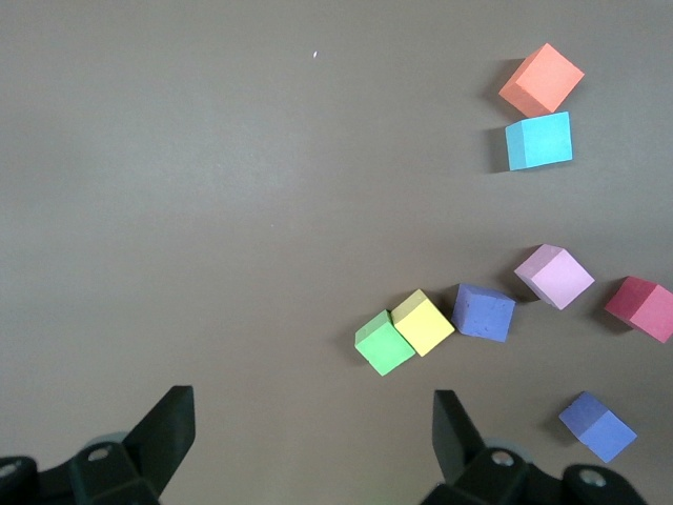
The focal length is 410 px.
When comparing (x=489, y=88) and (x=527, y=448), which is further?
(x=527, y=448)

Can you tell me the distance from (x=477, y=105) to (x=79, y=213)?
0.606 metres

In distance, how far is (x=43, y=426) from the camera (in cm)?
66.6

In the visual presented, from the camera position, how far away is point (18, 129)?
593 millimetres

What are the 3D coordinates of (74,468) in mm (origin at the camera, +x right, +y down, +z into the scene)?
(-66, 52, 100)

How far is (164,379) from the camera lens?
64.6cm

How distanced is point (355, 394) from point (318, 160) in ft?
1.189

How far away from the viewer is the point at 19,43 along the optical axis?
0.575 m

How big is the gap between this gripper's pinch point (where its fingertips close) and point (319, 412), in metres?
0.517

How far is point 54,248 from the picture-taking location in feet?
2.032

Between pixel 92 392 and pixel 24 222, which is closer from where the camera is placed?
pixel 24 222

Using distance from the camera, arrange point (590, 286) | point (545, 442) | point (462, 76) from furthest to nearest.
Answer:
point (545, 442) → point (590, 286) → point (462, 76)

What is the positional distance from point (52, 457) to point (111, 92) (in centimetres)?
59.8

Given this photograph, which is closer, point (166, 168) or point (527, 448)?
point (166, 168)

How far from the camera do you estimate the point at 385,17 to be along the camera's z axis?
554mm

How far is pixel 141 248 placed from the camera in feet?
2.017

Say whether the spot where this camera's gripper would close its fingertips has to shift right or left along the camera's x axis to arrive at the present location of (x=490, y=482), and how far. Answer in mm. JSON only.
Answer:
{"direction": "right", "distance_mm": 46}

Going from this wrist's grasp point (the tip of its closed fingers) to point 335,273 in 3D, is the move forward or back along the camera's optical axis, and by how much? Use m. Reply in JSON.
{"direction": "forward", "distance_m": 0.447}

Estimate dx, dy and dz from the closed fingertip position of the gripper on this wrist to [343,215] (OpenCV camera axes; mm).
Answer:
(15, -123, 433)

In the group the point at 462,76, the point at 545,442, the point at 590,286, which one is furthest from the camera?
the point at 545,442

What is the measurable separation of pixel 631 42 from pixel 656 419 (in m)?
0.558

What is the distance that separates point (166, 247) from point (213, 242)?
0.241ft

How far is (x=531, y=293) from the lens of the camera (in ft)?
1.990

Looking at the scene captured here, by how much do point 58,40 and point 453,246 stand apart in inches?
25.09

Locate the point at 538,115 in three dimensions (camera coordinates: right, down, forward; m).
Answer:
(0.267, -0.190, 0.542)

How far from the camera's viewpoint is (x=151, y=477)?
0.394 ft

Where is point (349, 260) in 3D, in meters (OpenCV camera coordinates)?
(0.015, 0.005, 0.607)
